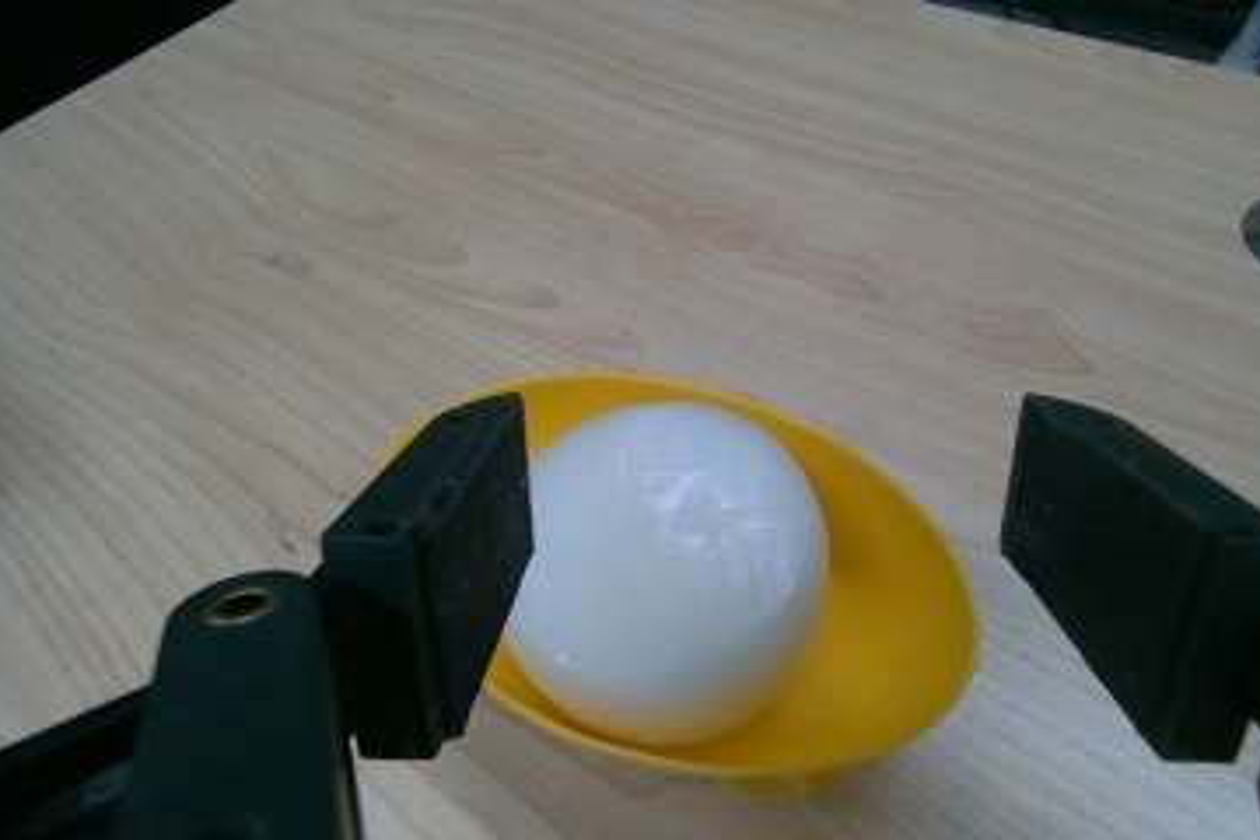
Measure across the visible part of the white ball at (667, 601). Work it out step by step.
Actual size ≈ 6.5 cm
Edge pixels: (646, 741), (699, 403)
Size in pixels = √((699 - 646)² + (741 - 403)²) = 342 px
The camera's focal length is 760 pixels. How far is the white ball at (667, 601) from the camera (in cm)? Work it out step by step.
Distance from the camera = focal length · actual size / size in pixels = 760 · 6.5 / 342 = 14.4 cm
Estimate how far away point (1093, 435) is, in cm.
8.7
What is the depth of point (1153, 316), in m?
0.237
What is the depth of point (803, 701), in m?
0.147
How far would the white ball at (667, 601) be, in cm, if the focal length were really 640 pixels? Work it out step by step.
Distance from the camera = focal length · actual size / size in pixels = 640 · 6.5 / 342 = 12.2 cm
